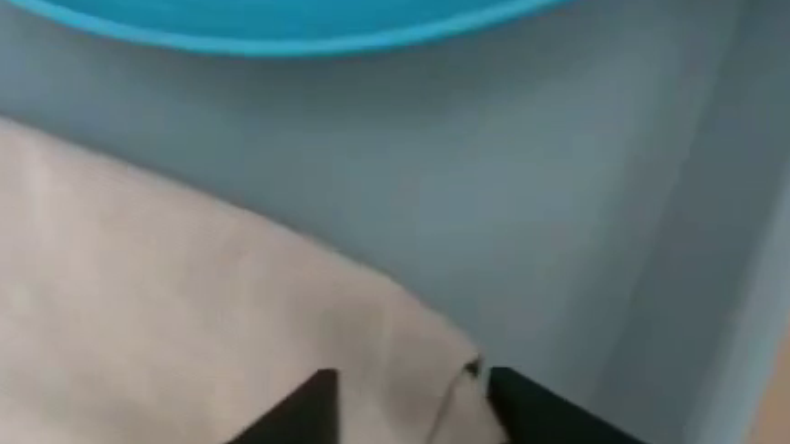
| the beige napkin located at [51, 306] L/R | left |
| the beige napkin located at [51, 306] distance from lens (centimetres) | 13 |
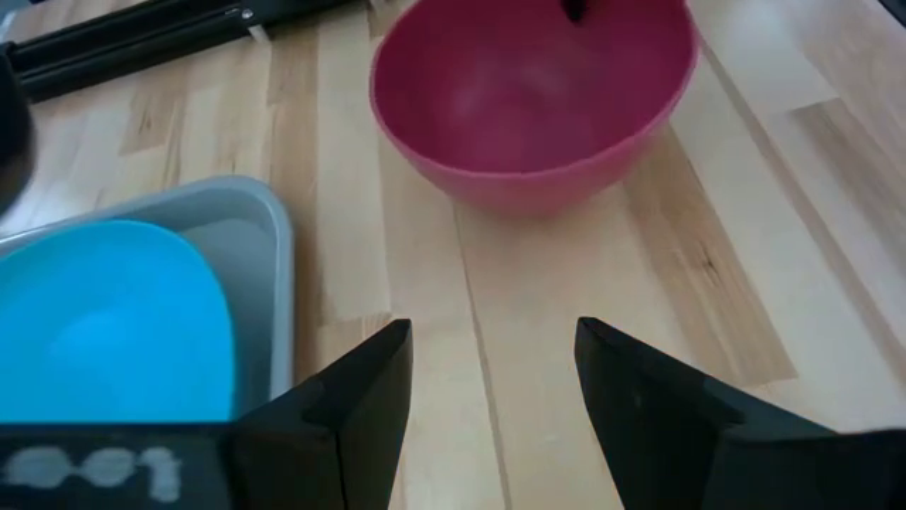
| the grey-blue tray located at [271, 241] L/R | left |
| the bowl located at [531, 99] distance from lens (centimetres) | 28 |
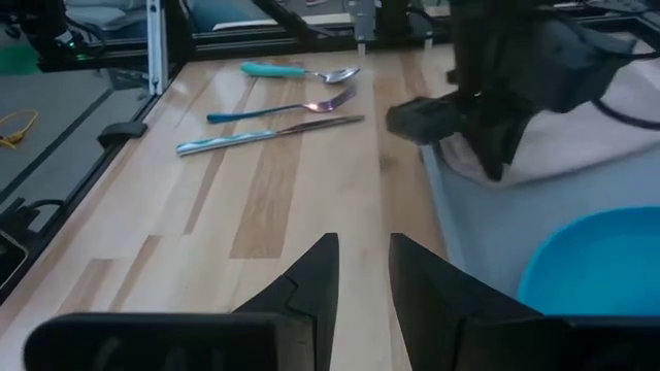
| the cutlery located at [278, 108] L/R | left |
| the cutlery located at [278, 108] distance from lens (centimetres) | 45 |
